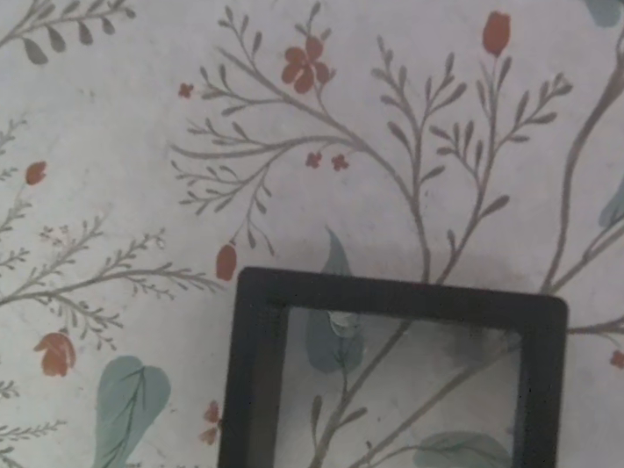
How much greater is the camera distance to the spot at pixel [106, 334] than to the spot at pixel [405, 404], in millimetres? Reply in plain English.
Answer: The spot at pixel [106, 334] is 22 millimetres farther back.
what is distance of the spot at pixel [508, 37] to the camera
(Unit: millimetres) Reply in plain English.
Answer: Estimated at 147 millimetres.
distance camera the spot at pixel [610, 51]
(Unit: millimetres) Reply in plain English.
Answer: I'd estimate 141 millimetres.
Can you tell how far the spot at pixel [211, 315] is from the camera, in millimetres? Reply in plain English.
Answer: Looks like 154 millimetres.
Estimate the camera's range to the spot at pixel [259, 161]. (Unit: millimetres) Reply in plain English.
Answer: Maybe 158 millimetres.
